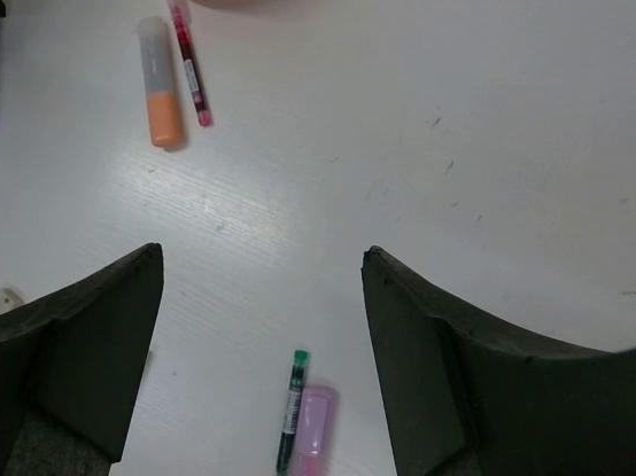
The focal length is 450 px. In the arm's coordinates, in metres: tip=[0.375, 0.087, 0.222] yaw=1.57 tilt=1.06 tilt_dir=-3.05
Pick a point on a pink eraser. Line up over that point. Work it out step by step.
Pink eraser: at (313, 430)
Where the gripper would land: (317, 271)
Gap right in the picture ≈ -0.003 m
Gap up in the picture ≈ -0.115 m
Picture right, in the arm's axes = (cos(yaw), sin(yaw)) = (cos(1.57), sin(1.57)) = (0.001, 1.000)
Picture up, in the arm's axes = (-sin(yaw), cos(yaw)) = (-1.000, 0.001)
Move = gap right × picture right + gap up × picture up = -0.003 × (0.001, 1.000) + (-0.115) × (-1.000, 0.001) = (0.115, -0.003) m
New position = tip + move = (0.375, 0.087) + (0.115, -0.003) = (0.490, 0.084) m
Distance to move = √(0.115² + (-0.003)²) = 0.115 m
Already lined up (within 0.02 m)? 0.115 ≥ 0.02, so no
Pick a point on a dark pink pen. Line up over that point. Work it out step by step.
Dark pink pen: at (189, 56)
Where the gripper would land: (317, 271)
Gap right in the picture ≈ -0.105 m
Gap up in the picture ≈ 0.180 m
Picture right, in the arm's axes = (cos(yaw), sin(yaw)) = (cos(1.57), sin(1.57)) = (0.001, 1.000)
Picture up, in the arm's axes = (-sin(yaw), cos(yaw)) = (-1.000, 0.001)
Move = gap right × picture right + gap up × picture up = -0.105 × (0.001, 1.000) + 0.180 × (-1.000, 0.001) = (-0.180, -0.105) m
New position = tip + move = (0.375, 0.087) + (-0.180, -0.105) = (0.195, -0.018) m
Distance to move = √((-0.180)² + (-0.105)²) = 0.208 m
Already lined up (within 0.02 m)? 0.208 ≥ 0.02, so no
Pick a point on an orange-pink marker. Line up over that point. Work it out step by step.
Orange-pink marker: at (160, 80)
Where the gripper would land: (317, 271)
Gap right in the picture ≈ -0.128 m
Gap up in the picture ≈ 0.157 m
Picture right, in the arm's axes = (cos(yaw), sin(yaw)) = (cos(1.57), sin(1.57)) = (0.001, 1.000)
Picture up, in the arm's axes = (-sin(yaw), cos(yaw)) = (-1.000, 0.001)
Move = gap right × picture right + gap up × picture up = -0.128 × (0.001, 1.000) + 0.157 × (-1.000, 0.001) = (-0.157, -0.128) m
New position = tip + move = (0.375, 0.087) + (-0.157, -0.128) = (0.218, -0.041) m
Distance to move = √((-0.157)² + (-0.128)²) = 0.203 m
Already lined up (within 0.02 m)? 0.203 ≥ 0.02, so no
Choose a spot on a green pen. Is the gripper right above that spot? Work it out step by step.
Green pen: at (292, 424)
Where the gripper would land: (317, 271)
Gap right in the picture ≈ -0.019 m
Gap up in the picture ≈ -0.112 m
Picture right, in the arm's axes = (cos(yaw), sin(yaw)) = (cos(1.57), sin(1.57)) = (0.001, 1.000)
Picture up, in the arm's axes = (-sin(yaw), cos(yaw)) = (-1.000, 0.001)
Move = gap right × picture right + gap up × picture up = -0.019 × (0.001, 1.000) + (-0.112) × (-1.000, 0.001) = (0.112, -0.019) m
New position = tip + move = (0.375, 0.087) + (0.112, -0.019) = (0.487, 0.068) m
Distance to move = √(0.112² + (-0.019)²) = 0.114 m
Lined up (within 0.02 m)? 0.114 ≥ 0.02, so no
